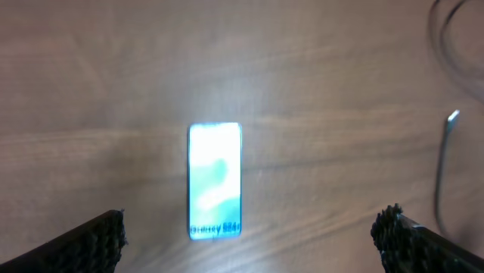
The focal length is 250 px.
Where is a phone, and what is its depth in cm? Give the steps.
Location: (214, 137)
Edge pixels: (214, 123), (214, 237)
Size in the image = 237 - 123 = 114 px
Actual size ≈ 16.2 cm
Distance from the camera = focal length · actual size / size in the image = 250 · 16.2 / 114 = 35.5 cm
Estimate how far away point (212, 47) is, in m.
0.359
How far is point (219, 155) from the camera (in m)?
0.350
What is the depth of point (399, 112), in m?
0.433
